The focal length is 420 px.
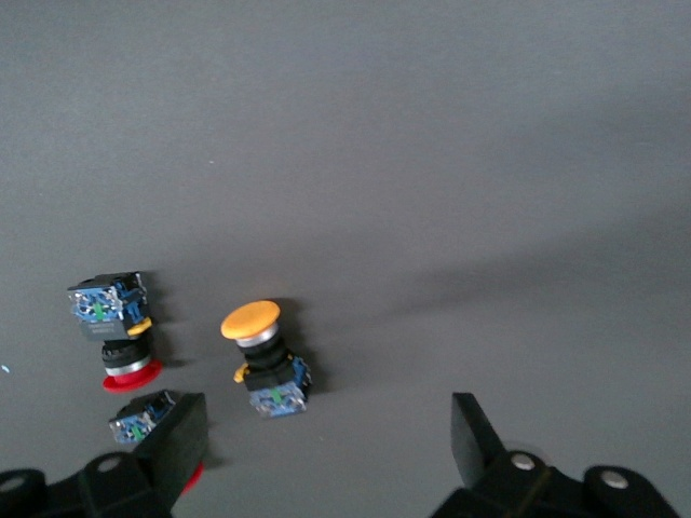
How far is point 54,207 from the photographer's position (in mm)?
281

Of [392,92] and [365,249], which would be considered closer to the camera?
[392,92]

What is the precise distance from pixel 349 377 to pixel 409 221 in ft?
0.41

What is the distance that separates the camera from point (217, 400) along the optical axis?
0.33 m

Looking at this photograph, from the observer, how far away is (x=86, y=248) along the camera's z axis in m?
0.29

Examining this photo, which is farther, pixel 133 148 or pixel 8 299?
pixel 8 299

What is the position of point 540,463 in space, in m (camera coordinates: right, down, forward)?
(0.048, 0.051, 0.104)

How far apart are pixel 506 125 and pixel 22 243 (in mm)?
333

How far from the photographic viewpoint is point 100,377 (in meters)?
0.33

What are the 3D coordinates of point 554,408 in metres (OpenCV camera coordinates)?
(0.148, 0.106, 0.297)

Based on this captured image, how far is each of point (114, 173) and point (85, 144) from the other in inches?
0.96

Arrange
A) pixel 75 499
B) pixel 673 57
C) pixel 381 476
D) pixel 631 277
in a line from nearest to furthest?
pixel 75 499
pixel 673 57
pixel 631 277
pixel 381 476

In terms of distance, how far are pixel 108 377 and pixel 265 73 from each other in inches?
9.29

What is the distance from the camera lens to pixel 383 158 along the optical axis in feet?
0.81

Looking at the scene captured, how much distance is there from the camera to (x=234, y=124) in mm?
250

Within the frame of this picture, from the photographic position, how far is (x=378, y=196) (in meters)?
0.26

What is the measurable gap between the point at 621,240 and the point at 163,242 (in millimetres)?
293

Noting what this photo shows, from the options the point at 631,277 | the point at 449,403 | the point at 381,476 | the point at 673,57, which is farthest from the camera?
the point at 381,476

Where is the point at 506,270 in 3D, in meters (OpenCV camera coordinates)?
(0.101, 0.006, 0.265)

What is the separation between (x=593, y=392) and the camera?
0.951 ft

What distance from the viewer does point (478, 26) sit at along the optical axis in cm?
22.0

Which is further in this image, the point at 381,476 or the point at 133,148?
the point at 381,476

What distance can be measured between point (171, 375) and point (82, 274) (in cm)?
9.8
